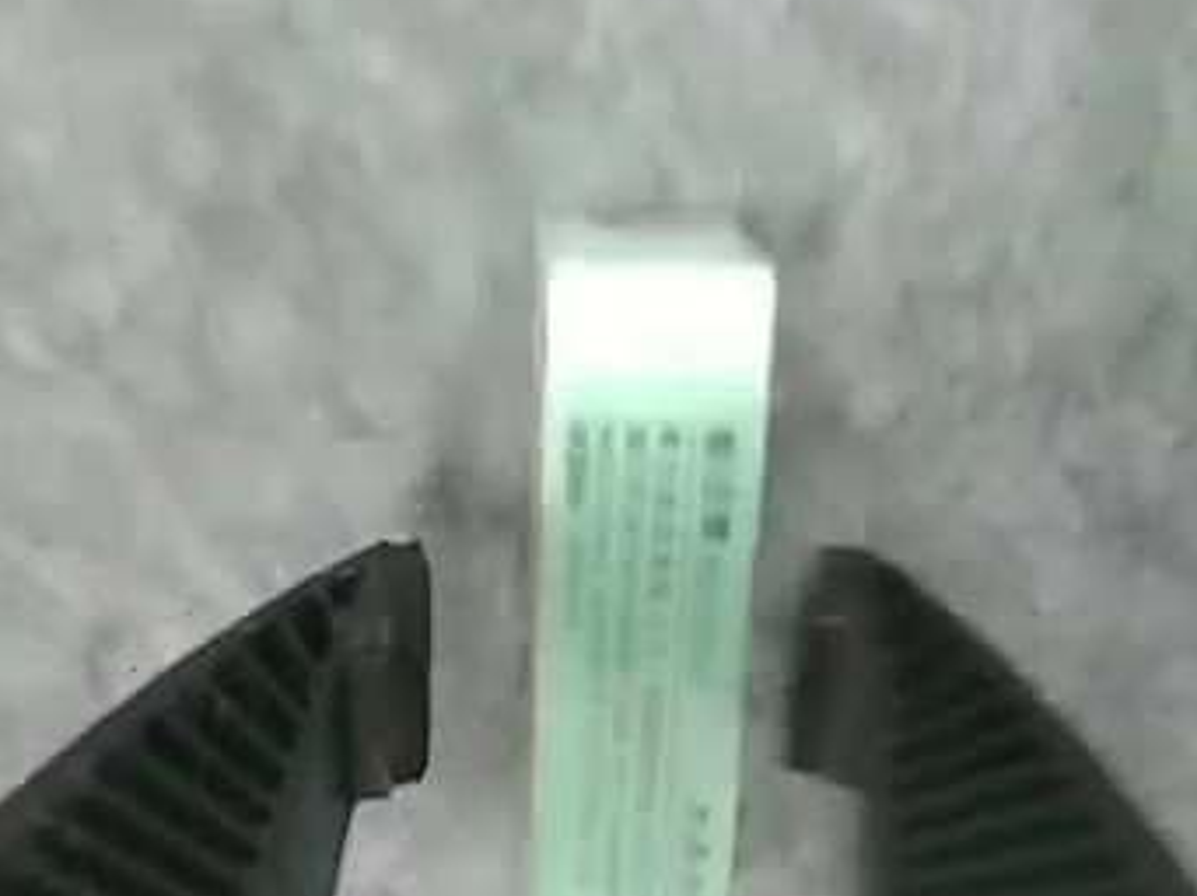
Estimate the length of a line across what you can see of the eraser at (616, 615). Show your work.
Physical span ≈ 1.6 cm
Edges: (536, 614), (750, 618)
Span in pixels = √((750 - 536)² + (618 - 614)²) = 214 px
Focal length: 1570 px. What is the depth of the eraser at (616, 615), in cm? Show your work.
Depth = focal length · physical span / span in pixels = 1570 · 1.6 / 214 = 11.7 cm
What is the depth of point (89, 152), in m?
0.119
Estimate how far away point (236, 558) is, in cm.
12.8
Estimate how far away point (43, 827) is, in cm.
9.2
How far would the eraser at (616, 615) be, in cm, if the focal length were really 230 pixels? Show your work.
Depth = focal length · physical span / span in pixels = 230 · 1.6 / 214 = 1.7 cm
